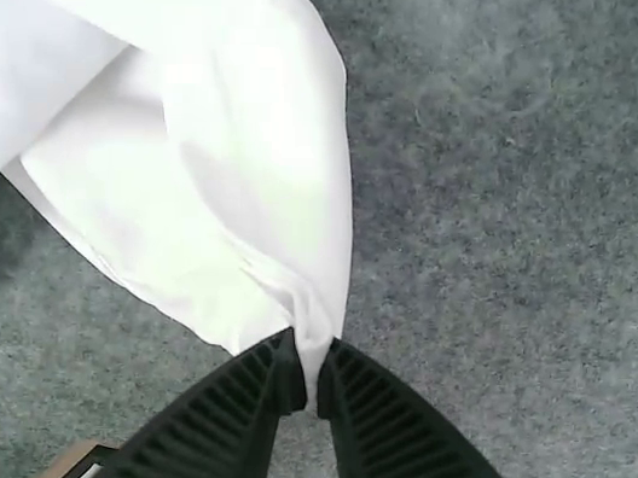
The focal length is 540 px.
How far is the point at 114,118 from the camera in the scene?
0.192 metres

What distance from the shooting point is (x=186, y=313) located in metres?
0.211

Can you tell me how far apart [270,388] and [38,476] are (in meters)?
0.205

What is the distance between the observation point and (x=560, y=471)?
258 millimetres

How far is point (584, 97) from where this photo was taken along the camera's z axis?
8.19 inches

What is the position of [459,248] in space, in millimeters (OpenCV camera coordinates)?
(59, 4, 225)

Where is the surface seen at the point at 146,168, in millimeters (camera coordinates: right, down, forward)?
(-60, -25, 196)

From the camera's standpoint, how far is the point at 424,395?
246 millimetres

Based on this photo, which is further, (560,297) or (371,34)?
(560,297)

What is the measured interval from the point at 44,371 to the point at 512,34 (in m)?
0.235

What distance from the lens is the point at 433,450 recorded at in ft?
0.297

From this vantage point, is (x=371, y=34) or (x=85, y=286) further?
(x=85, y=286)

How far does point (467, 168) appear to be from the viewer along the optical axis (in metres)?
0.216

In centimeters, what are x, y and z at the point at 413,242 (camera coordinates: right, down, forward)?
(3.9, 0.1, 22.4)

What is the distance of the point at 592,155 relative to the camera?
215mm

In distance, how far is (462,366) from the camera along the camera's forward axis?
0.241 metres

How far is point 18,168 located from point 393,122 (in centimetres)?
13.6

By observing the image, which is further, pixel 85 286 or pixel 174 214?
pixel 85 286

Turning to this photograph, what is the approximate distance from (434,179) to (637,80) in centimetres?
8.5

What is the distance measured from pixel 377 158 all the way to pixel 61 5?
117 millimetres

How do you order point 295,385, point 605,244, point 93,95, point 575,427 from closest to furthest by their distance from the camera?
point 295,385 → point 93,95 → point 605,244 → point 575,427

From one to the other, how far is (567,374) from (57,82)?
0.772ft

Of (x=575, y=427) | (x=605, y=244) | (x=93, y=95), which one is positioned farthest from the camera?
(x=575, y=427)
